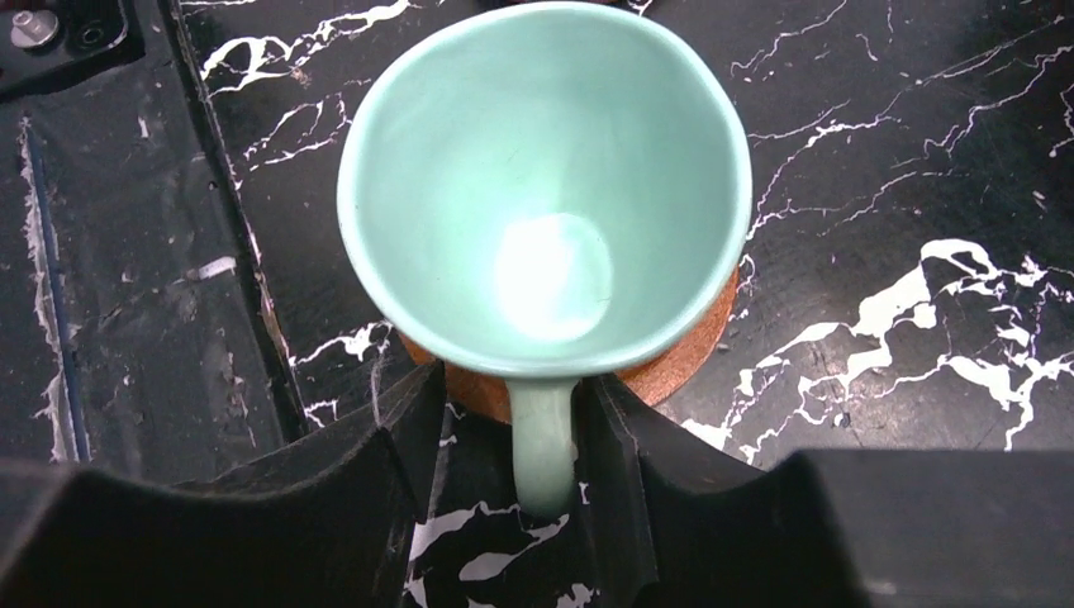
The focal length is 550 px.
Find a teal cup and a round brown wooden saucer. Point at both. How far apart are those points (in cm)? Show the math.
Teal cup: pixel (546, 165), depth: about 16.4 cm
Round brown wooden saucer: pixel (654, 379), depth: about 15.7 cm
Difference in the image plane: about 7.0 cm
Depth difference = 16.4 - 15.7 = 0.7 cm
Total distance = sqrt(difference in the image plane^2 + depth difference^2) = sqrt(7.0^2 + 0.7^2) = 7.0 cm
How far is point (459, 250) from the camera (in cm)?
16.0
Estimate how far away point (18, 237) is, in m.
0.20
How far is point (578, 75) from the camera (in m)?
0.14
